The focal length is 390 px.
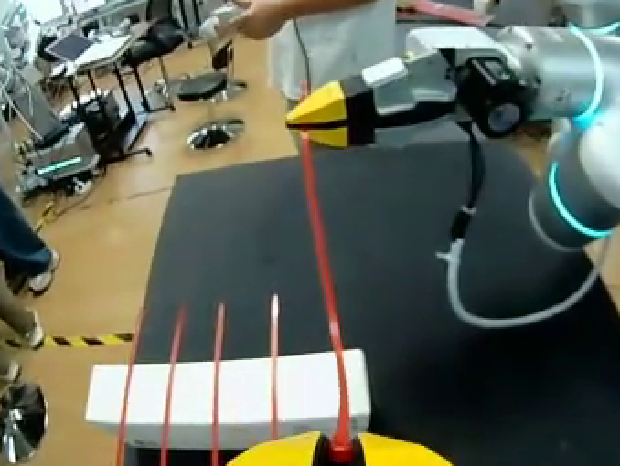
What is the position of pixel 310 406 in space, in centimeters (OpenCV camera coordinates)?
(-0.2, 14.4, 30.0)

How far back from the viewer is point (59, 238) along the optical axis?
1.894m

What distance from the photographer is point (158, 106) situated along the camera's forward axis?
278.5 centimetres

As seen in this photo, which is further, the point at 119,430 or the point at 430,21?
the point at 430,21

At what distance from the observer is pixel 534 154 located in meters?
1.949

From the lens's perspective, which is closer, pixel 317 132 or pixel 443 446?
pixel 317 132

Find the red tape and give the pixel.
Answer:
(322, 276)

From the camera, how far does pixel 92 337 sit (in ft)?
4.650

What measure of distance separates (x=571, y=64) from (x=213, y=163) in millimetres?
2037

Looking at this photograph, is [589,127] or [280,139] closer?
[589,127]

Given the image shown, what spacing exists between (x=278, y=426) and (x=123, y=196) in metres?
2.089

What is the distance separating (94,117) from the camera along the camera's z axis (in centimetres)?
218.1

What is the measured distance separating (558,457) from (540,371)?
0.113 meters

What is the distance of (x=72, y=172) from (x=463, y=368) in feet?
8.359

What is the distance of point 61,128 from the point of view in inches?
83.96

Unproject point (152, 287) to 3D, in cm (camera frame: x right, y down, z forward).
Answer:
(-24.0, 7.9, 55.0)

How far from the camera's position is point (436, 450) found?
0.349m

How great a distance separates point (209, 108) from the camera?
266.5 cm
